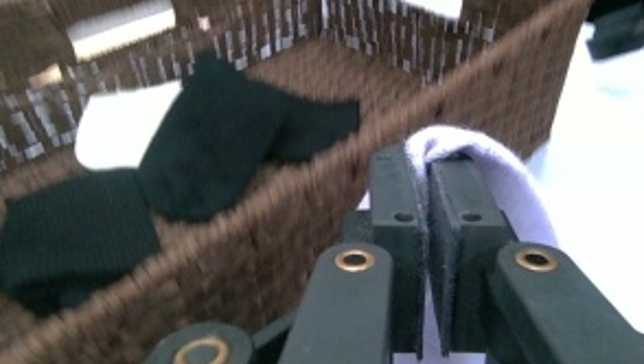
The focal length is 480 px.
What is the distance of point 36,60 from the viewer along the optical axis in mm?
327

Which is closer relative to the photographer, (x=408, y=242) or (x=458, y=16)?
(x=408, y=242)

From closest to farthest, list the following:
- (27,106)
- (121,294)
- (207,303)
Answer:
(121,294), (207,303), (27,106)

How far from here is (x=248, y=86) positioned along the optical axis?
0.349m

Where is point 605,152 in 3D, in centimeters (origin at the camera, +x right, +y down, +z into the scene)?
(21.5, -2.2, 33.9)

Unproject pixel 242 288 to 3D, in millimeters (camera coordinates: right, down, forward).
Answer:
(-27, 36, 168)

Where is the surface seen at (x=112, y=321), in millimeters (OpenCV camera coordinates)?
(-56, 38, 137)

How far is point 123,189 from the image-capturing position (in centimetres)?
31.6

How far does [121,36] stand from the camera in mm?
355

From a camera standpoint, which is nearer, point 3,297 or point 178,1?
point 3,297

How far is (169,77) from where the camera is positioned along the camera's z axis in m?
0.394

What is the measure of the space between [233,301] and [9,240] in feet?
0.617

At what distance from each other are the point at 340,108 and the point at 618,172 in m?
0.211

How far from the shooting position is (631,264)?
0.268 m

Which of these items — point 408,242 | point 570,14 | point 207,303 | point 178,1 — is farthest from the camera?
point 178,1

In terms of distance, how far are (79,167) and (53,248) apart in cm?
8.9

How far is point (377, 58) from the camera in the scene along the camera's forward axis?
0.441m

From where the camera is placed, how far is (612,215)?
29.5 centimetres

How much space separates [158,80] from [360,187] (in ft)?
0.853

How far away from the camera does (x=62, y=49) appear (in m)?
0.334

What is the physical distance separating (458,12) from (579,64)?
0.166m

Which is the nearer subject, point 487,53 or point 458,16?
point 487,53

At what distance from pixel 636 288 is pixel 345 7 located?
1.083 ft
